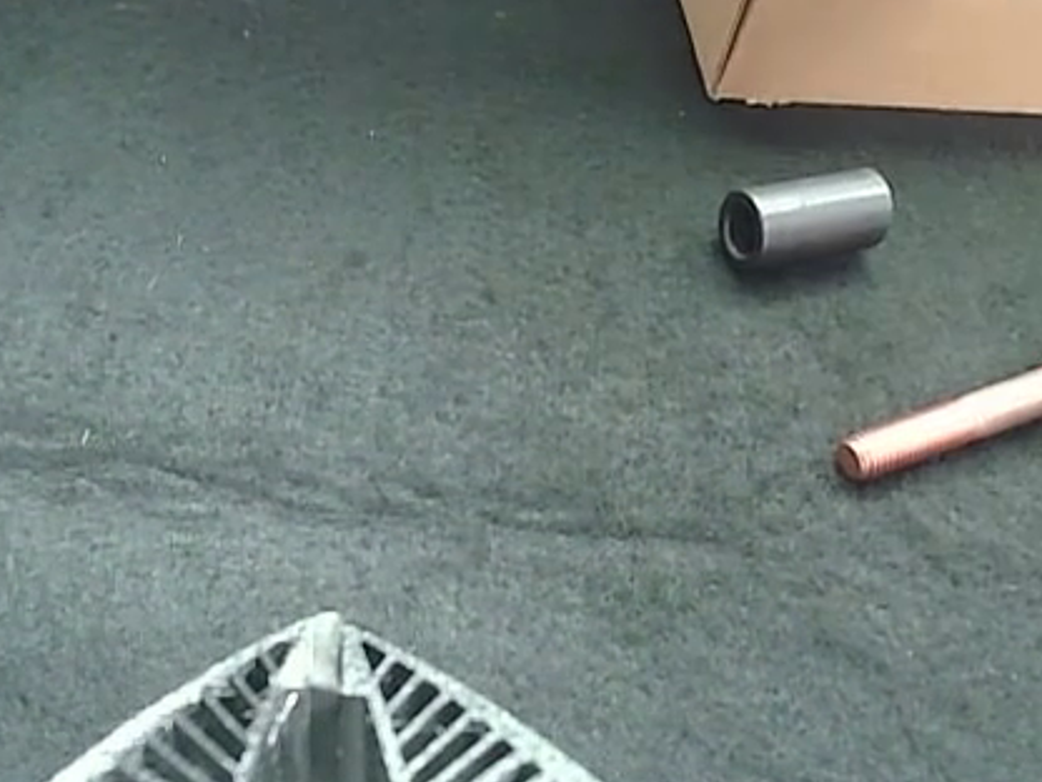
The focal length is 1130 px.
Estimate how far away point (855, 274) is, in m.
0.249
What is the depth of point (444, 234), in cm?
23.6
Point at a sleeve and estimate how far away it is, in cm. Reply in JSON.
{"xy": [805, 221], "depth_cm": 23.5}
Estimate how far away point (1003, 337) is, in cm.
24.7
